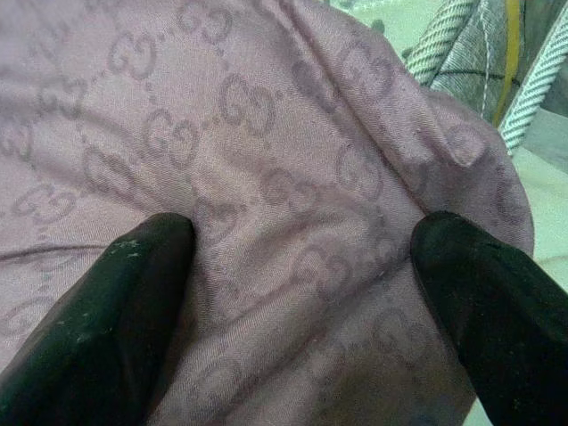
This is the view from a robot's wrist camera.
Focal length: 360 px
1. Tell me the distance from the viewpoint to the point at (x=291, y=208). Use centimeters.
9.1 cm
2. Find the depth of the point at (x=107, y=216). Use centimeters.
10.2 cm
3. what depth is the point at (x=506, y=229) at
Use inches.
3.9 in
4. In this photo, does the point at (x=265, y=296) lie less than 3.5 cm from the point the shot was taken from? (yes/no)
no
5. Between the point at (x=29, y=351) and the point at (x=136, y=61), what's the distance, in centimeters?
7.6 cm
